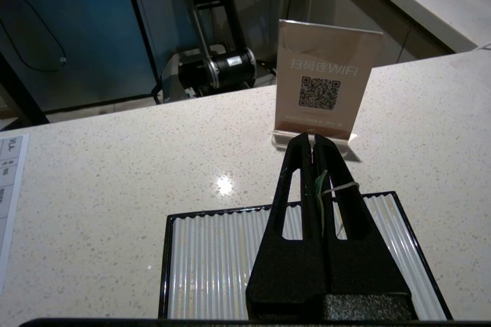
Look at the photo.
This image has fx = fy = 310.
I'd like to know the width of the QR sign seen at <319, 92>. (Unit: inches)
approx. 1.7 in
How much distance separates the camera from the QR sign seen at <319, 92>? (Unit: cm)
approx. 35.7 cm
